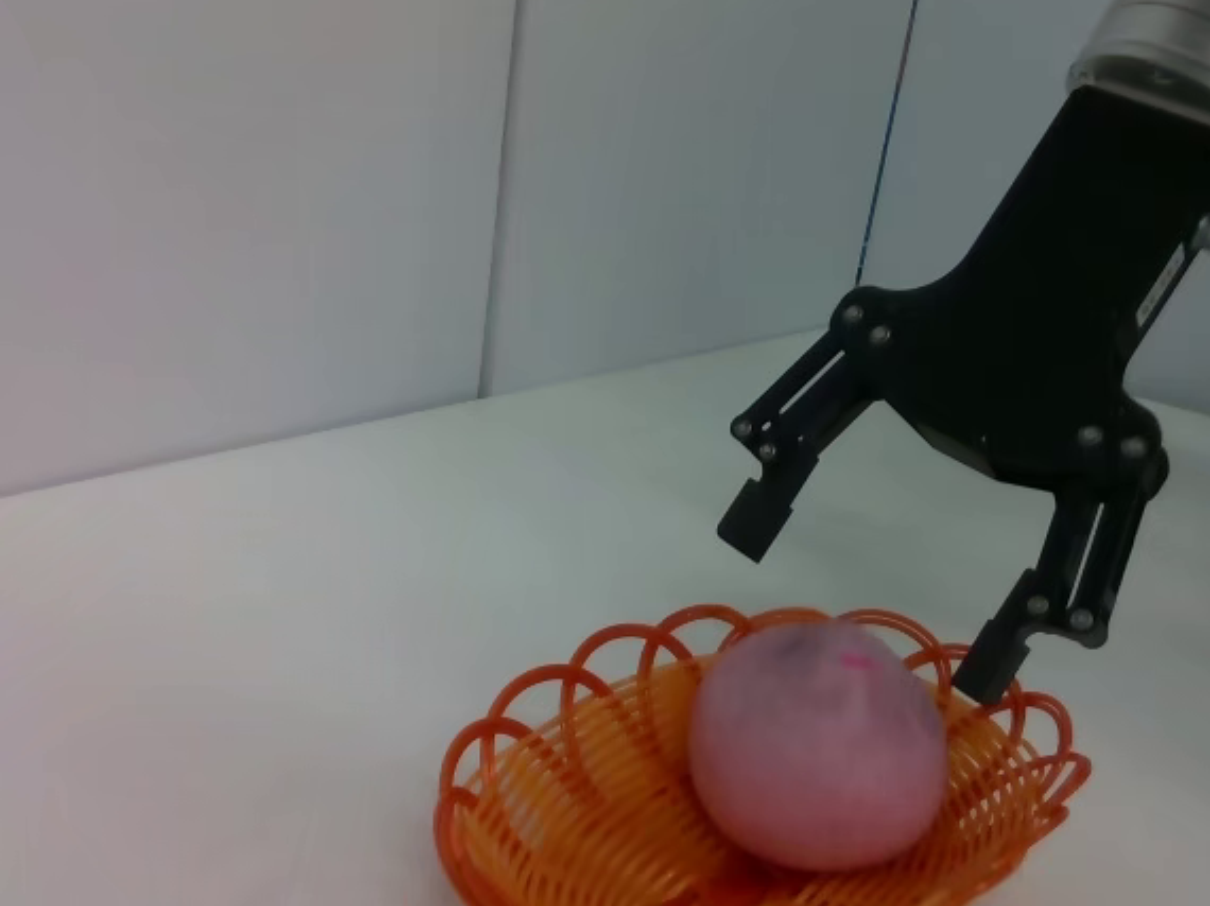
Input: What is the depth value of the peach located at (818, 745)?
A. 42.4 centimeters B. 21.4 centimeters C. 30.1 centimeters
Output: C.
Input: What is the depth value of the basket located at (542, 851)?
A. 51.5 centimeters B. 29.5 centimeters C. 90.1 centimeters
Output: B.
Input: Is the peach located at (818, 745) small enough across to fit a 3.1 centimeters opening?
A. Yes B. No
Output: B.
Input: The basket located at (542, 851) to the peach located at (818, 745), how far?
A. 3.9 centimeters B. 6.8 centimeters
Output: B.
